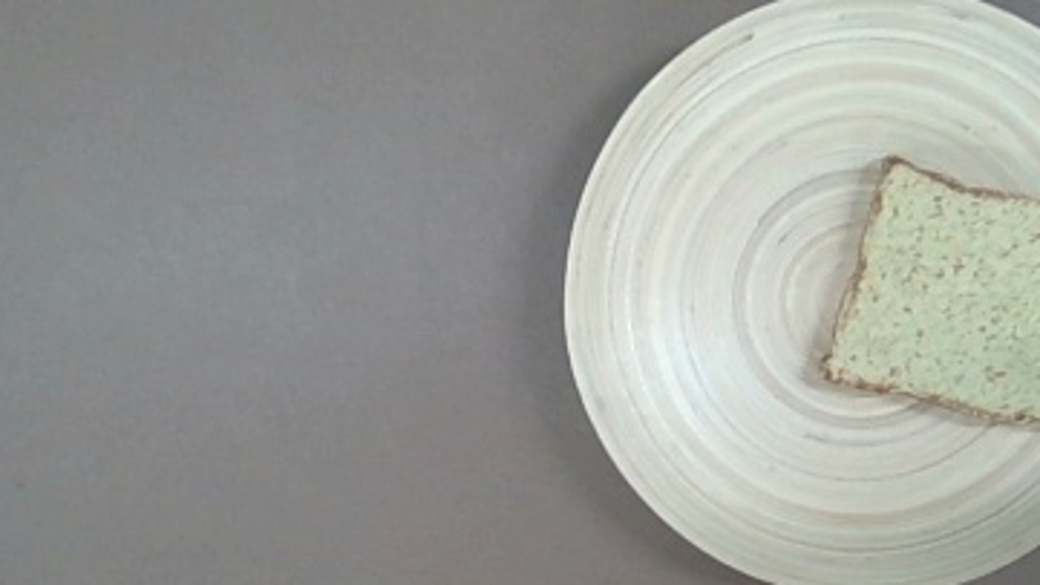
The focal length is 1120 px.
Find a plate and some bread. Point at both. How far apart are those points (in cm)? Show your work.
Plate: at (721, 214), depth ≈ 57.4 cm
Bread: at (992, 306), depth ≈ 55.7 cm
Gap in the image plane ≈ 14.2 cm
Depth gap = 57.4 - 55.7 = 1.7 cm
Straight-line distance = √(gap in the image plane² + depth gap²) = √(14.2² + 1.7²) = 14.3 cm
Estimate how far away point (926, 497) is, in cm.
58.3
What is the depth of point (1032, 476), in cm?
57.0
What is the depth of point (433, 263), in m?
0.598
